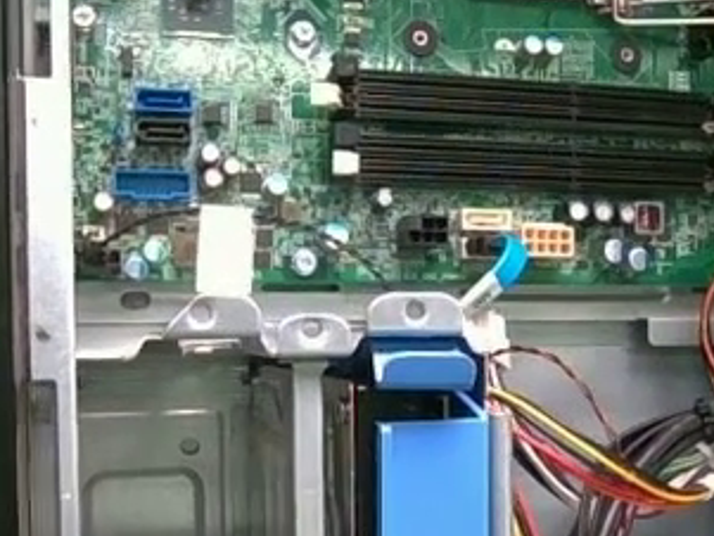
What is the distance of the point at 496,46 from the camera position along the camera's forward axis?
1.055 feet

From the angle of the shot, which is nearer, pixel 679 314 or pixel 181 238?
pixel 181 238

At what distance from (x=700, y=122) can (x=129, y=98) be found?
192mm

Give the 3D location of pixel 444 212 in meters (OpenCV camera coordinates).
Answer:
(0.029, -0.018, 0.312)

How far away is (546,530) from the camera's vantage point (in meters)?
0.32

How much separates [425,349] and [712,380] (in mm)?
197

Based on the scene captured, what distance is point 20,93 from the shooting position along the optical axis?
0.465 ft

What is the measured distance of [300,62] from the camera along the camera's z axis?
1.007 feet

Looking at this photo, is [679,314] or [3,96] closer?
[3,96]

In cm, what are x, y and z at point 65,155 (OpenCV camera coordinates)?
(-4.3, -1.6, 14.4)

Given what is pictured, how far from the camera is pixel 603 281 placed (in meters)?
0.33

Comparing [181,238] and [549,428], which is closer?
[549,428]

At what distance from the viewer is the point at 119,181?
0.29m

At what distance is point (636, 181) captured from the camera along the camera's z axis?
0.32m

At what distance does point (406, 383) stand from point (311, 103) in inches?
6.51

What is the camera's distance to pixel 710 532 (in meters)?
0.34

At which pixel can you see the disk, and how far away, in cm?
[430,487], 16.1 cm

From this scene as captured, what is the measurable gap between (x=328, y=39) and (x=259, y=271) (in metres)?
0.08
